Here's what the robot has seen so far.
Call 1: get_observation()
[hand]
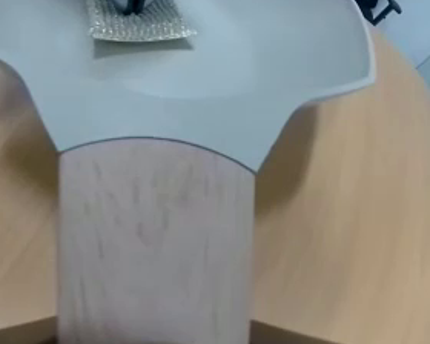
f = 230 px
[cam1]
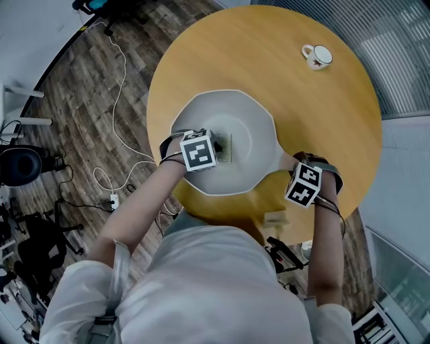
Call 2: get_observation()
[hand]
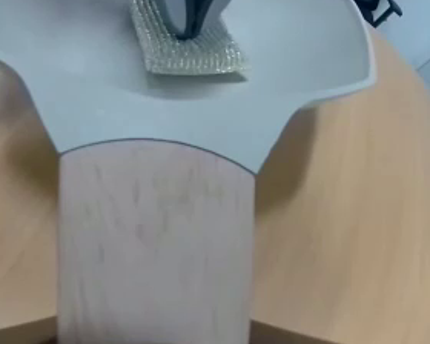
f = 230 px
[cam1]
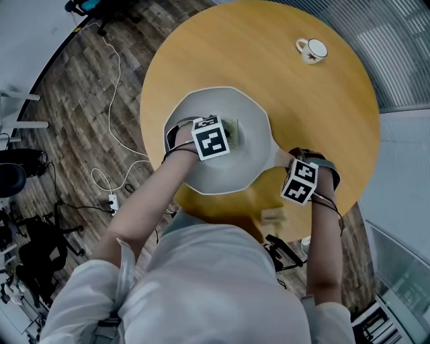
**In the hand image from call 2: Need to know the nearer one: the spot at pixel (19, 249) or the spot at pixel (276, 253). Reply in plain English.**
The spot at pixel (19, 249) is nearer the lens.

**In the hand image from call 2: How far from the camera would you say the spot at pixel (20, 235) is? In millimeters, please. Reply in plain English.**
Roughly 113 mm from the viewpoint.

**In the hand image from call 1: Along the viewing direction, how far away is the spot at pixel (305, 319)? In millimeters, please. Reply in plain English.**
That's 161 mm.

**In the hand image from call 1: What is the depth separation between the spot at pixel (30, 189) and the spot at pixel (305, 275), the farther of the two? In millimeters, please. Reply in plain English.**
Approximately 49 mm.

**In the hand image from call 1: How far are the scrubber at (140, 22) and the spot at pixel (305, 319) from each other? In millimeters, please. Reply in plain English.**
approx 276 mm

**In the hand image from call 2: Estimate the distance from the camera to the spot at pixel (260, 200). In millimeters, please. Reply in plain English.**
181 mm.

